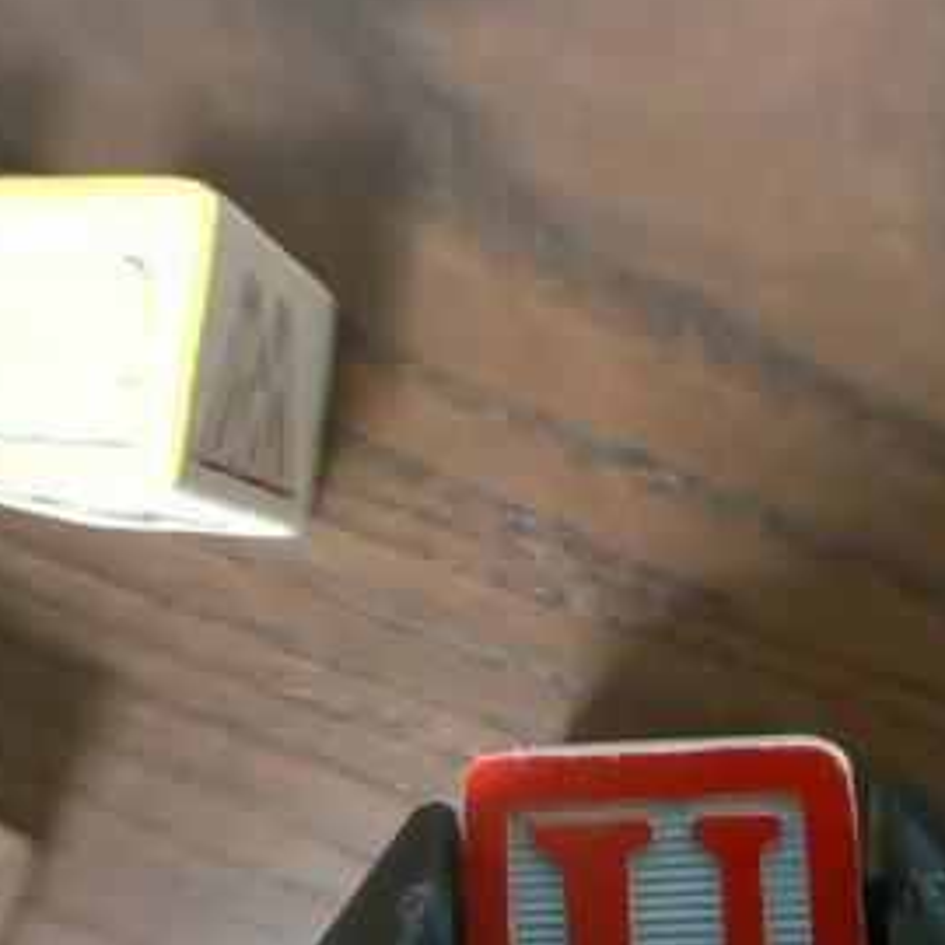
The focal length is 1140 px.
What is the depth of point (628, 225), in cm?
13.3
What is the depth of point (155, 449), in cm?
10.2
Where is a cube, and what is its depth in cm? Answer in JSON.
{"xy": [106, 397], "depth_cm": 10.3}
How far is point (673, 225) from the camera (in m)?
0.132
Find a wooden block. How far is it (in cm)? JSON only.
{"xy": [659, 855], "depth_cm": 8.5}
